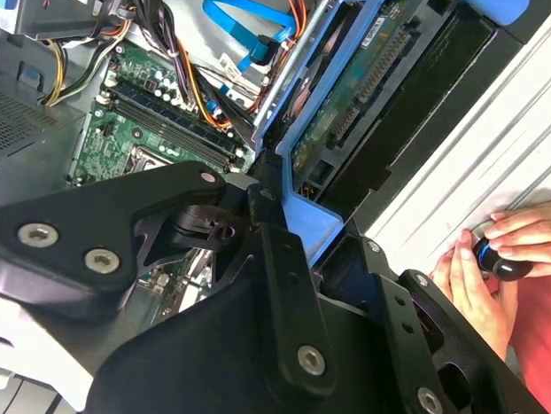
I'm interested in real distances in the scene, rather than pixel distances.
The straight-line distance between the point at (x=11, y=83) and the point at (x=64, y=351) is 0.41m.
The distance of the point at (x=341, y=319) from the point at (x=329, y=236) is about 0.05m.
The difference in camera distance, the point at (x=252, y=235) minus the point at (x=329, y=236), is -0.04m.
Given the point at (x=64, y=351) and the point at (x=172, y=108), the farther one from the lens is the point at (x=172, y=108).
